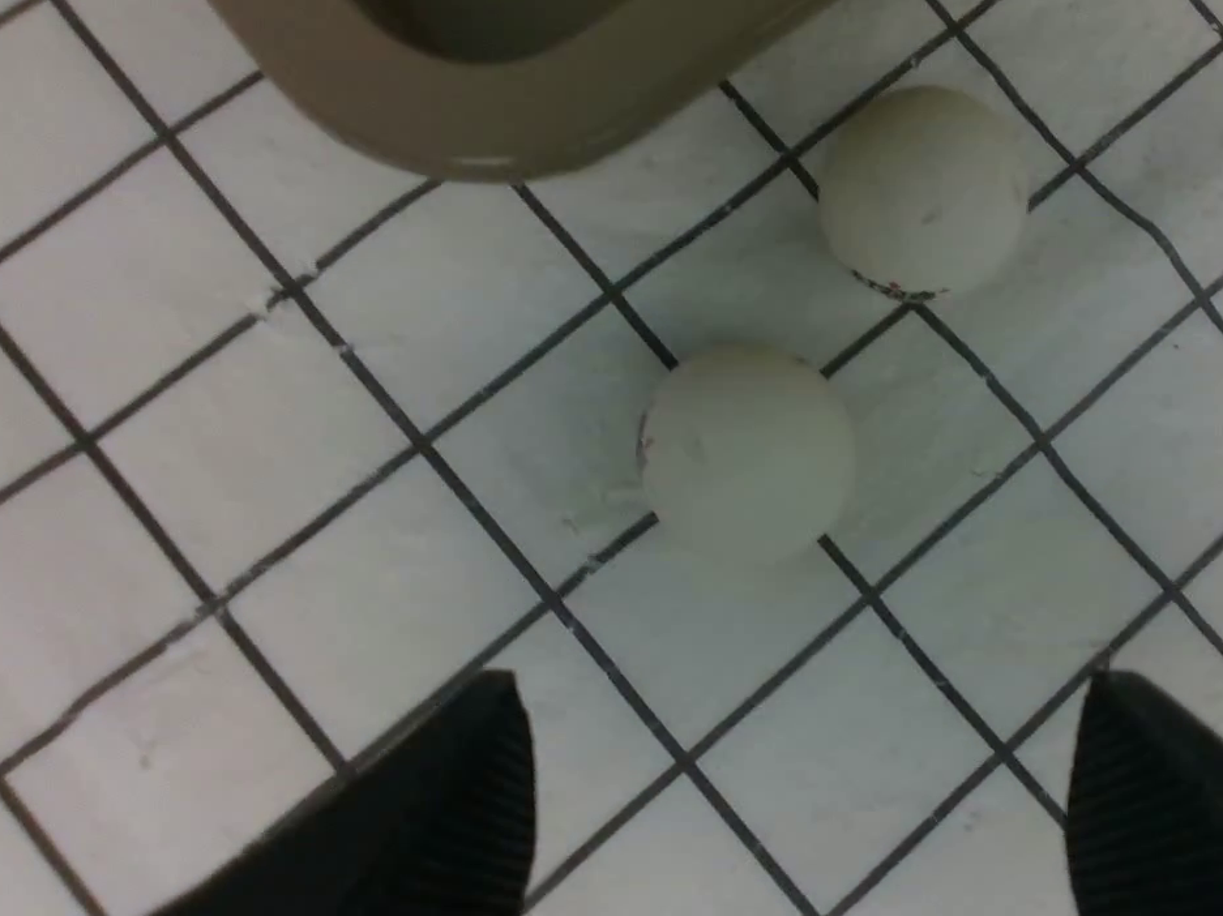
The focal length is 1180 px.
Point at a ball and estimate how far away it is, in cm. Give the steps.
Position in the image: (749, 437)
Endpoints: (747, 346), (747, 564)
Span in the image = 564 − 346 = 218 px
Real span ≈ 4.0 cm
Depth = focal length × real span / span in the image = 1180 × 4.0 / 218 = 21.7 cm
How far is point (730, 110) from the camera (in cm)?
25.1
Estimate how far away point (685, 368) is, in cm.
21.1
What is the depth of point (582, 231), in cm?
24.3
